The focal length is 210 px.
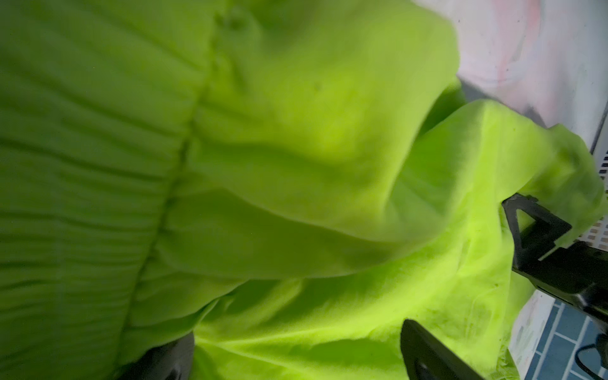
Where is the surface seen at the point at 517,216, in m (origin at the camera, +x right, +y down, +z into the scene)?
(0.217, 0.011, 0.209)

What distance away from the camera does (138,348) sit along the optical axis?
75 mm

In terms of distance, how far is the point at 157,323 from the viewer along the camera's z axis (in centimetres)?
8.0

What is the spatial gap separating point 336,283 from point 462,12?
181 mm

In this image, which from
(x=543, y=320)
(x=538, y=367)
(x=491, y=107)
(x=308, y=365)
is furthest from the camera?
(x=538, y=367)

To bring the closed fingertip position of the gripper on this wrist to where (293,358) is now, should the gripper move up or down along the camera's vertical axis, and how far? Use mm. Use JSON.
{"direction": "down", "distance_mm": 31}

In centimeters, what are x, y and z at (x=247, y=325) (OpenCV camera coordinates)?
(-2.4, 5.4, 10.1)

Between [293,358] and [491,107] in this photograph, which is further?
[491,107]

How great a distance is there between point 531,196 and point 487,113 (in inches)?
4.84

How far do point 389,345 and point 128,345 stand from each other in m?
0.15

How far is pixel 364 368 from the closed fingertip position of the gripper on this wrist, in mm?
81

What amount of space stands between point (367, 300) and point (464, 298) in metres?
0.14

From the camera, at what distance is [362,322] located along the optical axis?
12.6 centimetres

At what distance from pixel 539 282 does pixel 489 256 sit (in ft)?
0.18

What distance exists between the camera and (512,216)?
8.10 inches

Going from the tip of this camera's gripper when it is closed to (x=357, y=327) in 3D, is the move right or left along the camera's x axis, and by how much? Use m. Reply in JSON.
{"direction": "right", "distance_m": 0.038}

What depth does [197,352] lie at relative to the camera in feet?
0.34

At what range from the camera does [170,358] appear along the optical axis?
0.07m

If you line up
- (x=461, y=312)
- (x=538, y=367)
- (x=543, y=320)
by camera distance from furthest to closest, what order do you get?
(x=538, y=367) > (x=543, y=320) > (x=461, y=312)

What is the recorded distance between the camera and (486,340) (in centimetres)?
21.7

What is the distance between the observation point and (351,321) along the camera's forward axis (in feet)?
0.39

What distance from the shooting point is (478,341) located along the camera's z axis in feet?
0.67

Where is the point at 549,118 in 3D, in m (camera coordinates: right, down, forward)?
(0.298, -0.094, 0.251)

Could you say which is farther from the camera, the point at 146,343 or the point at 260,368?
the point at 260,368

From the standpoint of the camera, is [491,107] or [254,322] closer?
[254,322]

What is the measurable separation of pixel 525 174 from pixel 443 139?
0.461ft

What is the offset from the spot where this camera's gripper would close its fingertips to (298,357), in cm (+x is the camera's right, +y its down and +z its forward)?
(0.2, 3.1, 2.8)
